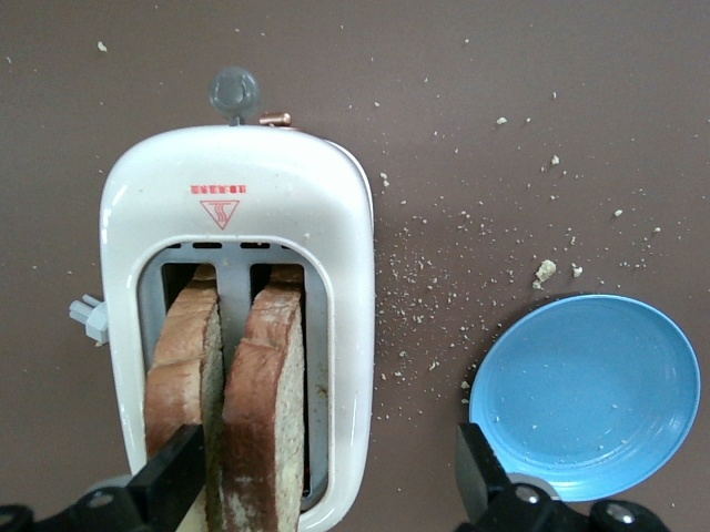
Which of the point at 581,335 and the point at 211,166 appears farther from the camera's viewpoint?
the point at 581,335

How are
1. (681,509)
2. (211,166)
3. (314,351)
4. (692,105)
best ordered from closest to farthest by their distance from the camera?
(211,166) < (314,351) < (692,105) < (681,509)

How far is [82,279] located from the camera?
1.183 feet

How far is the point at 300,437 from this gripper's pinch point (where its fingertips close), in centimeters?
4.7

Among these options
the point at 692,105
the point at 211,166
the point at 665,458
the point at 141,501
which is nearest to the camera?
the point at 141,501

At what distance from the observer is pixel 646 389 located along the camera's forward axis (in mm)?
380

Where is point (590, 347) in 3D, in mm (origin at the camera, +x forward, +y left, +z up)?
(372, -202, -67)

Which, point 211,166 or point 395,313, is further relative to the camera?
point 395,313

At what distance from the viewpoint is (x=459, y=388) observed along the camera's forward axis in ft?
1.273

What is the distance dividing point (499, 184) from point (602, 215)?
0.299 ft

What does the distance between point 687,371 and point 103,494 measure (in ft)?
1.409

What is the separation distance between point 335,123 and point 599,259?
0.247 metres

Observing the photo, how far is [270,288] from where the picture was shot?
200 mm

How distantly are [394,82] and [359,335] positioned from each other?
0.213m

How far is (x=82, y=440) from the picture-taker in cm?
39.8

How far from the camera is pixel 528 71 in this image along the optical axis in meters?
0.326

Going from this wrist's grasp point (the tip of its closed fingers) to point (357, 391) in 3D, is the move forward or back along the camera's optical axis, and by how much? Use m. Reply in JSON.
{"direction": "forward", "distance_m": 0.049}

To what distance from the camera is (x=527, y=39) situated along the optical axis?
1.050 ft

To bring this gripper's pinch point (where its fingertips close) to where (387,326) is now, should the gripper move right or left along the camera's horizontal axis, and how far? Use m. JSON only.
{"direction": "right", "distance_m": 0.035}

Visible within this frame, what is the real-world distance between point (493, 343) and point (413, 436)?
11.5 centimetres

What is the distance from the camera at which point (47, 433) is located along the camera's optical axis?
0.396 metres

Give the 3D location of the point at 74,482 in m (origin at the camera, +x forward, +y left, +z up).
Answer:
(0.409, 0.273, -0.204)

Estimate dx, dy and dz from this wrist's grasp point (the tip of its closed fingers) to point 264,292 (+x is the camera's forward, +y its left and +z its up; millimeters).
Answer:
(33, 33, 52)

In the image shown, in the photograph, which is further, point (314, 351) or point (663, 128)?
point (663, 128)

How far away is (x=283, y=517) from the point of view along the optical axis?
0.157 meters

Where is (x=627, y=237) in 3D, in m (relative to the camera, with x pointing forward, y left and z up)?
(0.357, -0.224, 0.027)

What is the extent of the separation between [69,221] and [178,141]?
229mm
